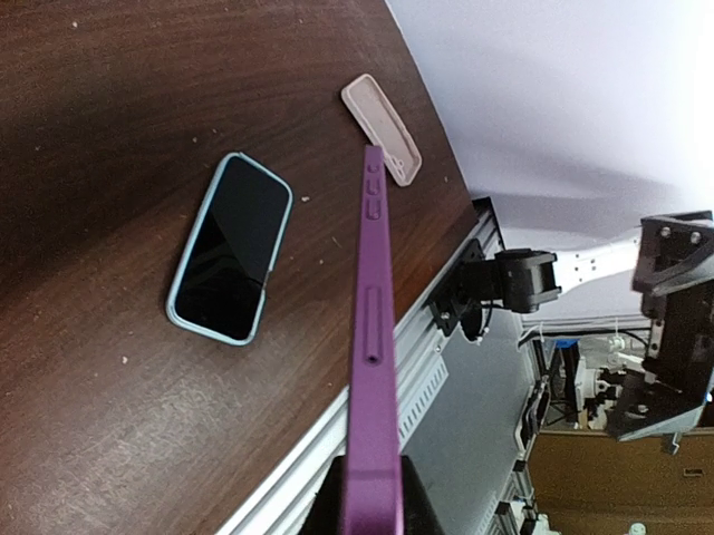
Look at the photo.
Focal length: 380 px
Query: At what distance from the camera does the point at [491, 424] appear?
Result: 63.1cm
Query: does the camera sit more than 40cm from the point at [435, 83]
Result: yes
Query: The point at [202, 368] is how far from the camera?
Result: 26.5cm
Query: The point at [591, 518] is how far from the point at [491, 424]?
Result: 232.4cm
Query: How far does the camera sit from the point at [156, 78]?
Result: 24.8cm
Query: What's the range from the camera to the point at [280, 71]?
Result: 35.0cm
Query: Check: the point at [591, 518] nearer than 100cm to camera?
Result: no
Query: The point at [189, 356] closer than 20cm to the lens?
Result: no
